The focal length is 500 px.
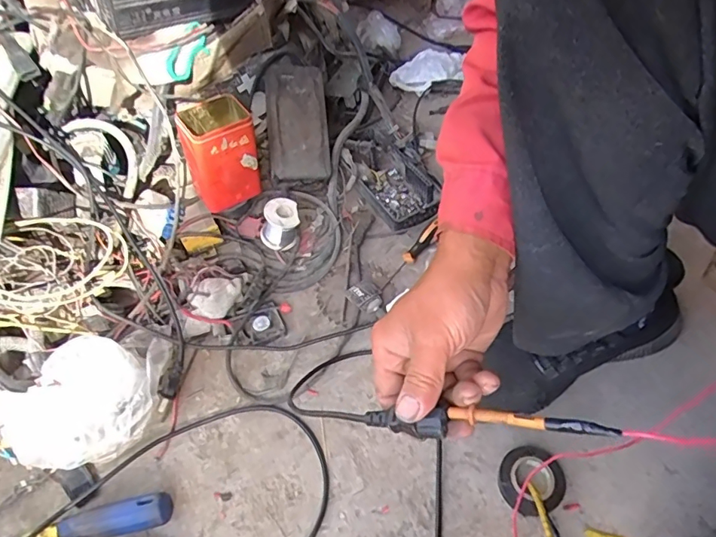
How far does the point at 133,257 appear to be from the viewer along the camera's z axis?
702 millimetres

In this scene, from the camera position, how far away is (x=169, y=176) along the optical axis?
2.720 ft

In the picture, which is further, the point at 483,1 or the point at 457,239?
the point at 483,1

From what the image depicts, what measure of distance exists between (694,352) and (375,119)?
0.620 metres

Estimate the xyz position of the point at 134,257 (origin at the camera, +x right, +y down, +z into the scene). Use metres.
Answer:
(-0.316, -0.016, 0.703)

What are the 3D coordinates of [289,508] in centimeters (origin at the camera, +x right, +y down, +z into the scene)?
(-7.1, 24.9, 51.8)

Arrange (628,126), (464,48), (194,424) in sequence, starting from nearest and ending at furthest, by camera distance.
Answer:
1. (628,126)
2. (194,424)
3. (464,48)

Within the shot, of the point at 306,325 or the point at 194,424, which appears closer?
the point at 194,424

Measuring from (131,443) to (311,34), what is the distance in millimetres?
686

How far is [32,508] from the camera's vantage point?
528 millimetres

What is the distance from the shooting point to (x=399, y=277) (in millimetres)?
692

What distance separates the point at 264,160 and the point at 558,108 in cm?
64.9

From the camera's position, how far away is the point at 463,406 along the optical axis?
1.132ft

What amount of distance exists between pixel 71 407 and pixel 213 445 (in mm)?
157

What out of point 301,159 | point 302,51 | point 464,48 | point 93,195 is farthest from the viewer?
point 464,48

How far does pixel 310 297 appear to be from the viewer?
0.685 metres

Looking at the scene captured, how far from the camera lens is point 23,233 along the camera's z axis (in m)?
0.593

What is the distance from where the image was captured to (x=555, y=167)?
0.343 metres

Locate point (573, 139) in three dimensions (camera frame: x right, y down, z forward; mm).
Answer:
(128, -77, 294)

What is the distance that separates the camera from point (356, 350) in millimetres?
631

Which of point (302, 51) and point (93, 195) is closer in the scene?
point (93, 195)

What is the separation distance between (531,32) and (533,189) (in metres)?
0.108

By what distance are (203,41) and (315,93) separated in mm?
181
